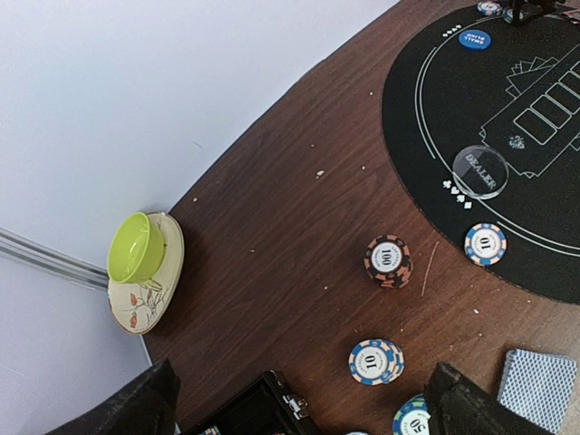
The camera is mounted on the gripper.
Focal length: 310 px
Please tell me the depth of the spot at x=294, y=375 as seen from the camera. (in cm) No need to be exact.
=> 29 centimeters.
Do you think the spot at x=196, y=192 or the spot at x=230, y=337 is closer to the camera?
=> The spot at x=230, y=337.
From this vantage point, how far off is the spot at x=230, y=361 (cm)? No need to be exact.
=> 33 centimeters.
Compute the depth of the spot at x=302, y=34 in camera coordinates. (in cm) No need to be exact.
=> 42 centimeters.
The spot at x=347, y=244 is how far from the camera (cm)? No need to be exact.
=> 32 centimeters.
